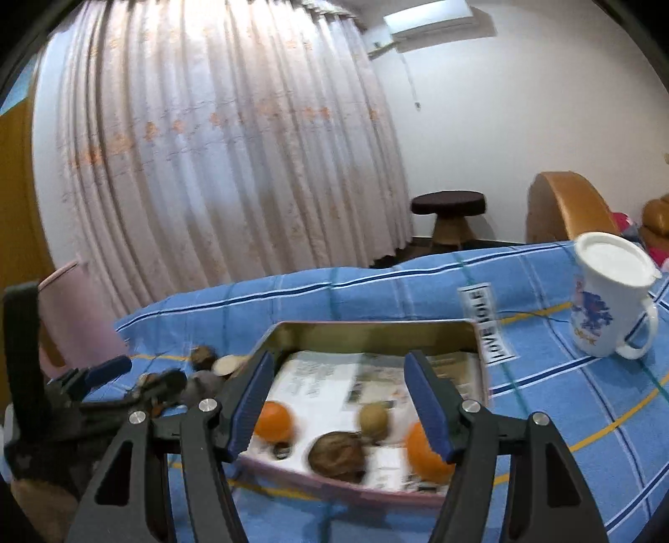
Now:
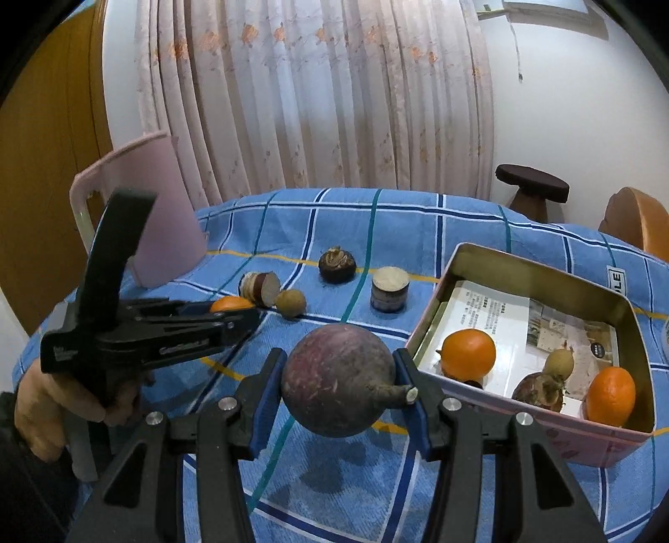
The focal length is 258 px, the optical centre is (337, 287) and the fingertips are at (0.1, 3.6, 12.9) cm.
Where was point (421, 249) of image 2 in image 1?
[262, 331]
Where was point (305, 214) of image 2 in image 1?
[183, 318]
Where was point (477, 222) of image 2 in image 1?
[304, 294]
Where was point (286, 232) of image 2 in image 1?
[173, 335]
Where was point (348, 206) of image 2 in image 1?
[209, 306]
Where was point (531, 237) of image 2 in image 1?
[356, 293]
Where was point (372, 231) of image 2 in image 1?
[225, 324]
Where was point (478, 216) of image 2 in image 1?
[305, 289]
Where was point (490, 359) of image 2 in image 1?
[282, 426]
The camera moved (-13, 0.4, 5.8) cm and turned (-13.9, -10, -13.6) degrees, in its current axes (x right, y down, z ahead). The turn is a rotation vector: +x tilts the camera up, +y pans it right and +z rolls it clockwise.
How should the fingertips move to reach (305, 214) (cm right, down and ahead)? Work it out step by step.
Same point in image 1: (183, 318)
Lens distortion: too large to triangulate
Depth by eye ≈ 32.0 cm
Right of the camera ≈ -4.0 cm
Down from the camera ≈ -9.4 cm
From the fingertips = (right, down, depth) - fingertips = (-4.0, -9.4, 32.0) - (0.1, 3.6, 12.9) = (-4.1, -13.0, 19.1) cm
Would closing now pinch that exact spot? no
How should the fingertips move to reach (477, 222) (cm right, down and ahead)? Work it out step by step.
Same point in image 1: (304, 294)
Lens distortion: too large to triangulate
Depth by eye ≈ 24.0 cm
Right of the camera ≈ 15.0 cm
Down from the camera ≈ -7.1 cm
From the fingertips = (right, down, depth) - fingertips = (15.0, -7.1, 24.0) - (0.1, 3.6, 12.9) = (14.9, -10.7, 11.1) cm
Would closing now pinch that exact spot? no
